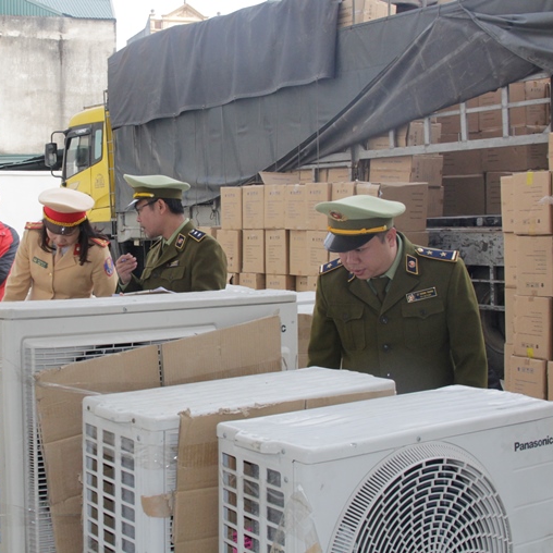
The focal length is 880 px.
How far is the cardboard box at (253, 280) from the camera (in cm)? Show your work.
Edges: (238, 280), (265, 281)
Real size ≈ 27.2 cm
Size in the image = √((265 - 238)² + (281 - 280)²) = 27 px
Distance from the camera = focal length · real size / size in the image = 880 · 27.2 / 27 = 886.5 cm
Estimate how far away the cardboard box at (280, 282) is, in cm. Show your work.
Edges: (265, 281), (295, 282)
Real size ≈ 29.8 cm
Size in the image = √((295 - 265)² + (282 - 281)²) = 30 px
Distance from the camera = focal length · real size / size in the image = 880 · 29.8 / 30 = 874.1 cm
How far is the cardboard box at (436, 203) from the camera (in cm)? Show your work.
Edges: (435, 185), (434, 217)
Real size ≈ 28.9 cm
Size in the image = √((435 - 434)² + (217 - 185)²) = 32 px
Distance from the camera = focal length · real size / size in the image = 880 · 28.9 / 32 = 794.8 cm
